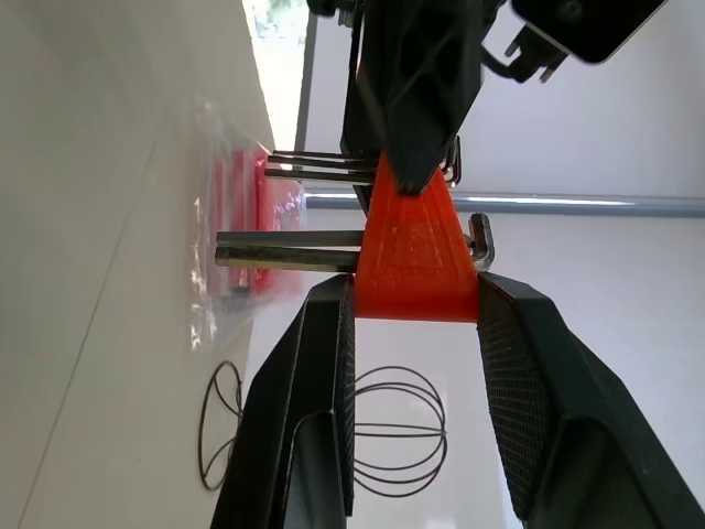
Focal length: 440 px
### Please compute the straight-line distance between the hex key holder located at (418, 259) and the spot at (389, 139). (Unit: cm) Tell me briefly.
They're about 2.7 centimeters apart.

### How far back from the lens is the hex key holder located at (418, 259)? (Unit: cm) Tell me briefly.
About 9.7 centimeters from the camera.

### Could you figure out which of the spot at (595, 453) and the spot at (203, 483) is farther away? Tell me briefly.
My answer is the spot at (203, 483).

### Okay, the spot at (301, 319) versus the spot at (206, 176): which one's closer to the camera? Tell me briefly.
Should be the spot at (301, 319).

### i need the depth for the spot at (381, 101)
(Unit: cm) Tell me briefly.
Its depth is about 8.8 centimeters.

